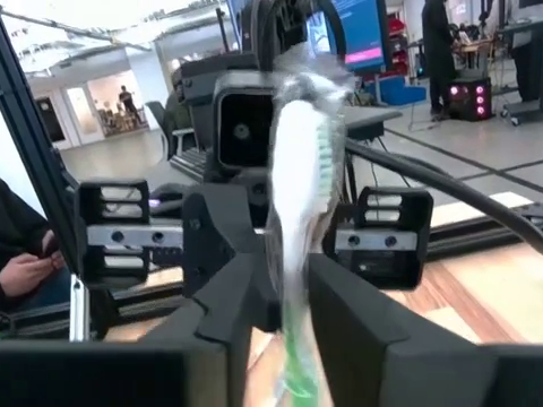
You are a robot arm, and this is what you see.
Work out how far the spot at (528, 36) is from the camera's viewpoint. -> 3.9 meters
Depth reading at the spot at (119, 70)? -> 4.7 meters
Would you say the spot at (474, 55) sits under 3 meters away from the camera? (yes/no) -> no
